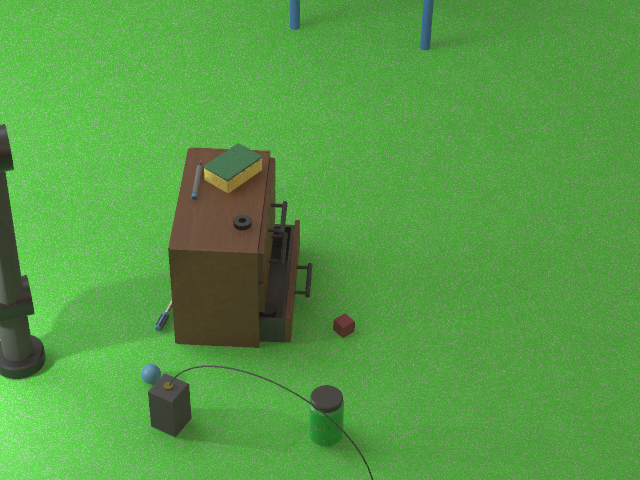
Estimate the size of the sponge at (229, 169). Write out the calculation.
Actual span ≈ 12.1 cm
Endpoints: (211, 183), (255, 152)
Span in pixels = √((255 − 211)² + (183 − 152)²) = 54 px
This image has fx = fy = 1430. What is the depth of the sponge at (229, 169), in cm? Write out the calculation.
Distance from the camera = focal length × actual span / span in pixels = 1430 × 12.1 / 54 = 320.4 cm
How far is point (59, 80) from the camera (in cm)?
388.6
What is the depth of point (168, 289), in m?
3.27
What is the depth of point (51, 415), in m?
2.98
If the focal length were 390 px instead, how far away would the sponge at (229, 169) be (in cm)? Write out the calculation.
Distance from the camera = focal length × actual span / span in pixels = 390 × 12.1 / 54 = 87.4 cm
